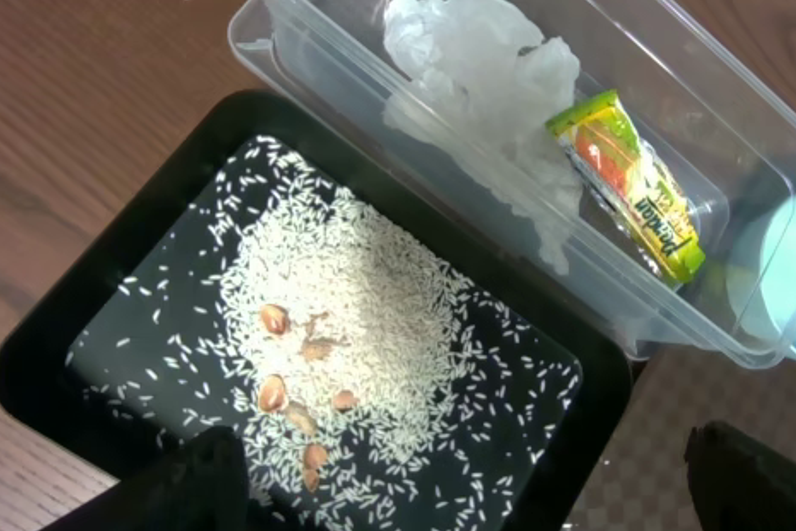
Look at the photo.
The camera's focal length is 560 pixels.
Input: For this image, determine the depth of the black rice tray at (446, 393).
Output: approx. 0.324 m
Input: What lateral correction lines the TCP up with the black rice tray at (446, 393)?
Output: left by 0.009 m
